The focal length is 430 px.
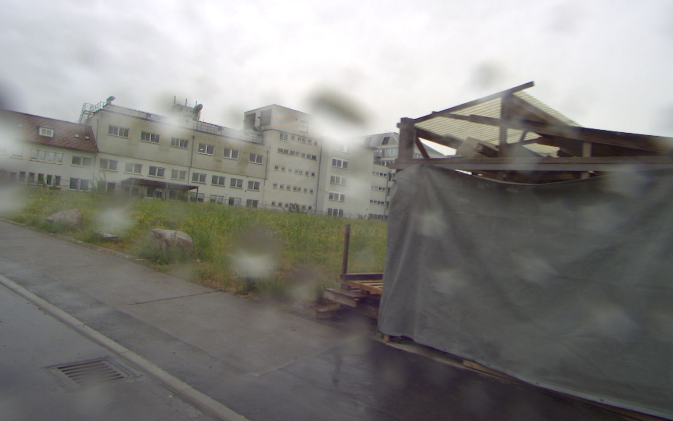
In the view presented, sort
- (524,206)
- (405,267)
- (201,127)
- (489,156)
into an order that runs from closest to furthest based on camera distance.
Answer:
(524,206) → (489,156) → (405,267) → (201,127)

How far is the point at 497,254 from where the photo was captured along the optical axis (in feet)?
13.9

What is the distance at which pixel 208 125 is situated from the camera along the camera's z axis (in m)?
74.4

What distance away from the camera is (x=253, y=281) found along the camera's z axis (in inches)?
251

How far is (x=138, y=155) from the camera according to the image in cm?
6430

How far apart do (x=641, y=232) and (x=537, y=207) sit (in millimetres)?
820

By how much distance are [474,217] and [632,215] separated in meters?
1.29

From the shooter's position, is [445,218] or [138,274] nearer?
[445,218]

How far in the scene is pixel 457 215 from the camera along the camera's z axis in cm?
455

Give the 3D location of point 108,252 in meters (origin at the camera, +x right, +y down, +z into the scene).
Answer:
(-4.98, 0.90, 9.23)

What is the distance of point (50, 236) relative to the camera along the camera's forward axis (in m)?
10.8

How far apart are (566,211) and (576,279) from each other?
0.58 meters

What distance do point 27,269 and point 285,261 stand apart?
4586mm

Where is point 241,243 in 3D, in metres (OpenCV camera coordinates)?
(-2.73, 0.93, 12.30)

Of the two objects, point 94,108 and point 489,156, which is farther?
point 94,108

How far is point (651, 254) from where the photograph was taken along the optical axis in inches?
139

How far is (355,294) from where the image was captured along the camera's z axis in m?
5.72

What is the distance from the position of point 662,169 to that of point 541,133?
0.95m

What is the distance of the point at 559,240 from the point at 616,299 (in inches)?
24.5

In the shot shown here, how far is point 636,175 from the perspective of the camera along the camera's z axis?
3588 millimetres

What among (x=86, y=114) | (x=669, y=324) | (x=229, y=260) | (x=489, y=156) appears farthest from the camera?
(x=86, y=114)

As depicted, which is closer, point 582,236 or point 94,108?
point 582,236

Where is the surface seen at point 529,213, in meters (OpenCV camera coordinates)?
(1.81, 0.03, 4.14)
